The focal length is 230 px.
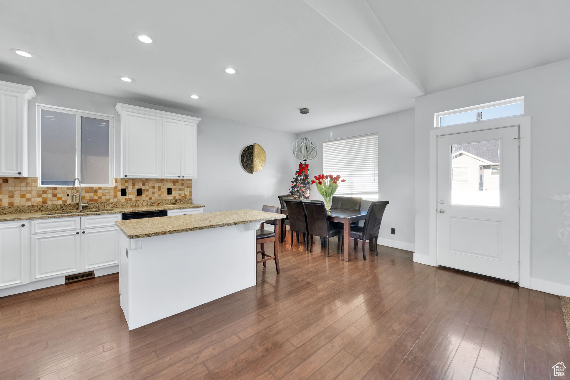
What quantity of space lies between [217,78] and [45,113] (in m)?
2.48

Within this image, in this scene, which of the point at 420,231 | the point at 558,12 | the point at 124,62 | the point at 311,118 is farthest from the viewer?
the point at 311,118

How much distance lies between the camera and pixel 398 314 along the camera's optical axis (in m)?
2.25

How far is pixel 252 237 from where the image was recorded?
9.16 feet

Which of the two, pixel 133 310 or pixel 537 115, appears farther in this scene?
pixel 537 115

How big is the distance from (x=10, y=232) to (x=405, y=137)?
587cm

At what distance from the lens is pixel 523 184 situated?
9.30 feet

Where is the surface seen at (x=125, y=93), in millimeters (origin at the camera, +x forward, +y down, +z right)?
(3516, -1467, -2423)

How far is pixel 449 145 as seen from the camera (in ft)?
11.1

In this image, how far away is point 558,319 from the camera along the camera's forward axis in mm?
2139

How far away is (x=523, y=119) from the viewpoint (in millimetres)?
2822

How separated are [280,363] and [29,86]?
4072 millimetres

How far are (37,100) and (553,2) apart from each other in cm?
564

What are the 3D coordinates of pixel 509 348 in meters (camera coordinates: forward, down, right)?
(1.77, 1.22, 1.72)

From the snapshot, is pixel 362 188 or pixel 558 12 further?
pixel 362 188

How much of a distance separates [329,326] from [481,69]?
136 inches

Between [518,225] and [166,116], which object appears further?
[166,116]

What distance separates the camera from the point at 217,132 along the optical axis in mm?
4863

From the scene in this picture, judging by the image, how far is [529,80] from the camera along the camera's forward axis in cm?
279

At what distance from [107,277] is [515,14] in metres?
5.36

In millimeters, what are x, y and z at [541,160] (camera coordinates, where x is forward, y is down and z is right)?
(2730, -349, 3034)

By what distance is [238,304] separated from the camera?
242cm

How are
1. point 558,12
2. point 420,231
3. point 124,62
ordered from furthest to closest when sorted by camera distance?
point 420,231 → point 124,62 → point 558,12
